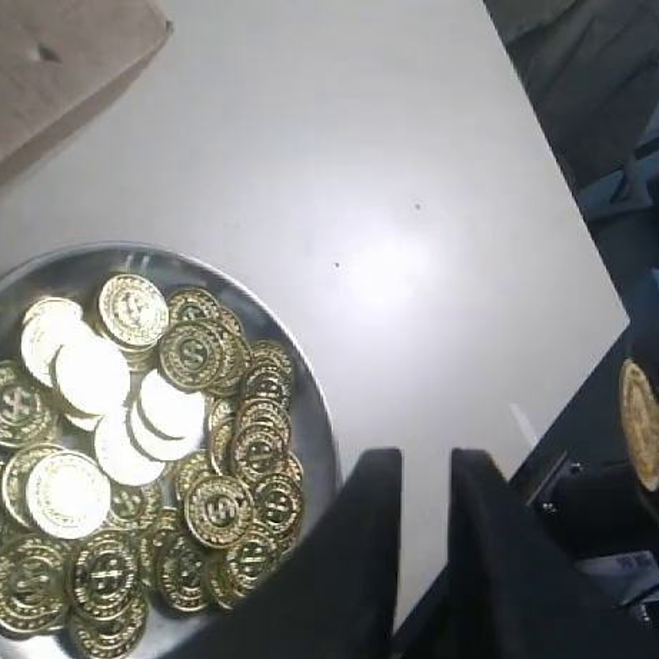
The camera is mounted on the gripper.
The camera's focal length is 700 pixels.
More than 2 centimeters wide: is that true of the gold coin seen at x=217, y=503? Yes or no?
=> Yes.
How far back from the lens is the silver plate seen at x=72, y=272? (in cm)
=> 30.9 centimeters.
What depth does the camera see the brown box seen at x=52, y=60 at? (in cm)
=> 21.9 centimeters.
